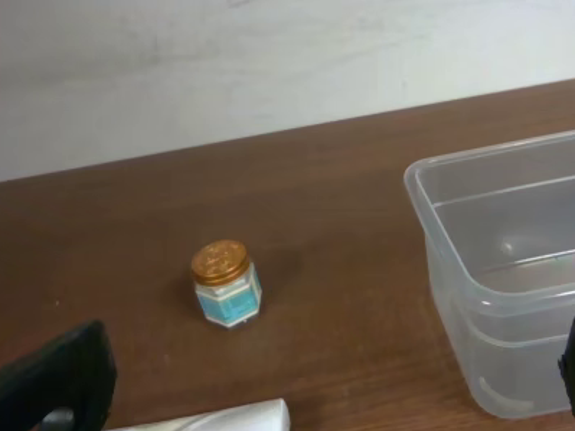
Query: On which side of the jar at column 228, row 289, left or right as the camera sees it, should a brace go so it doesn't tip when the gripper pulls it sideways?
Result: right
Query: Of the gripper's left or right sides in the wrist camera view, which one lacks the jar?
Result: right
